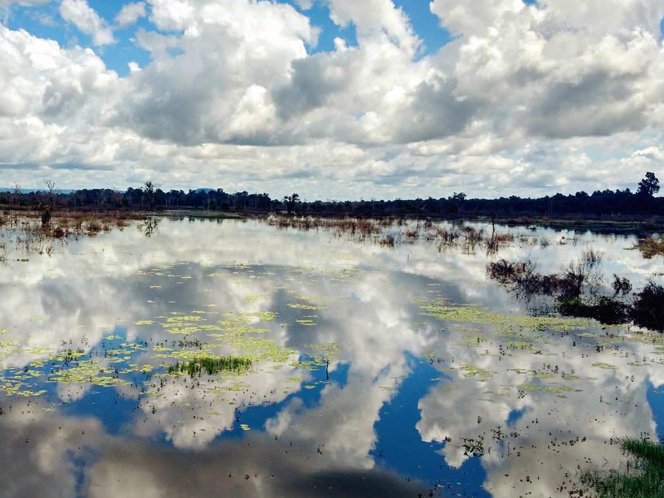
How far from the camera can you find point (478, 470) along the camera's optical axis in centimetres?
1150

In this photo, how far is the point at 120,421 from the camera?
39.4 ft

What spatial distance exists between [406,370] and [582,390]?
4693 millimetres

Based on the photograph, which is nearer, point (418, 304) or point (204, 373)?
point (204, 373)

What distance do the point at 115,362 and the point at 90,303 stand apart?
8.54 meters

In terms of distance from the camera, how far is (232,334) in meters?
19.8

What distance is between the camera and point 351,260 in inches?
1746

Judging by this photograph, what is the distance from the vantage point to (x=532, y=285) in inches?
1337

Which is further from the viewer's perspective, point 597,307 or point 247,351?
point 597,307

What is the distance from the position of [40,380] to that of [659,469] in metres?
14.0

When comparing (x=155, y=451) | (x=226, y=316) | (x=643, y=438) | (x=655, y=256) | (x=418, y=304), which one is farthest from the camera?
(x=655, y=256)

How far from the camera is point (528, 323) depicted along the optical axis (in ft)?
82.2

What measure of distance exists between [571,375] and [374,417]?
291 inches

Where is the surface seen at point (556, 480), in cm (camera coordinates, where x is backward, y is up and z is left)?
(-1128, -432, -410)

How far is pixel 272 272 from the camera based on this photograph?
117 ft

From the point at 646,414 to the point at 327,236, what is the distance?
54.1 m

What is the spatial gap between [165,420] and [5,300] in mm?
14830

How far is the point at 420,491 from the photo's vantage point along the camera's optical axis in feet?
34.6

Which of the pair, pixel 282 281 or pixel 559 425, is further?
pixel 282 281

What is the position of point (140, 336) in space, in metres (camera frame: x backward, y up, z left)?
(-18.72, -3.00, 6.50)

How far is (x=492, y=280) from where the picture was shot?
36.8 metres

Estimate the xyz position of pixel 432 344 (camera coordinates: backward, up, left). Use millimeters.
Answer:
(-20627, -3351, -3399)

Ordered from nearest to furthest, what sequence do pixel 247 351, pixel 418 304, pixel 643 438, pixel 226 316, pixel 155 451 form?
pixel 155 451, pixel 643 438, pixel 247 351, pixel 226 316, pixel 418 304
